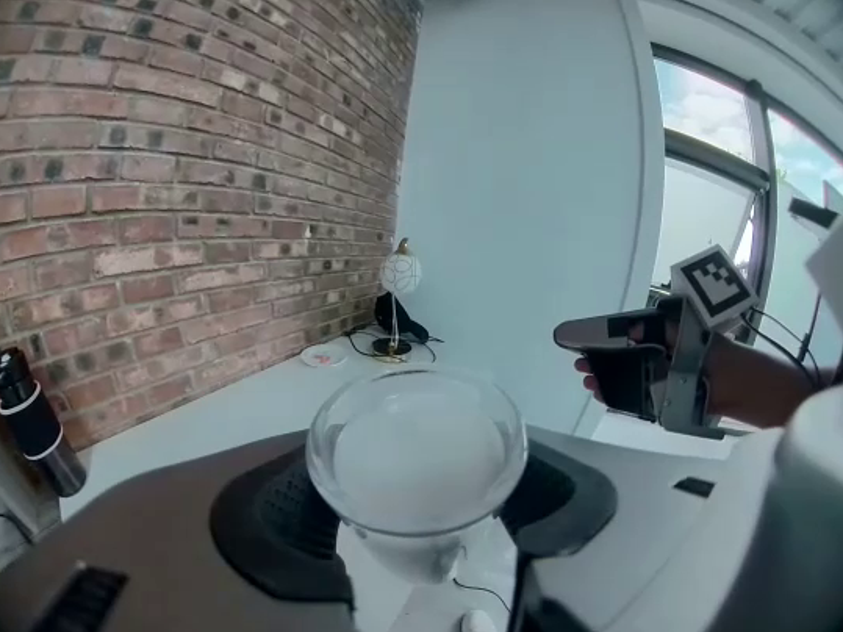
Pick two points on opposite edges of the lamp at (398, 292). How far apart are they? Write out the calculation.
Actual span ~ 39.9 cm
Edge pixels: (391, 356), (404, 238)
Span in pixels = sqrt((404 - 391)**2 + (356 - 238)**2) = 119 px
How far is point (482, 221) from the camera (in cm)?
95.6
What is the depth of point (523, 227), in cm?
89.7
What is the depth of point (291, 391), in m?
0.559
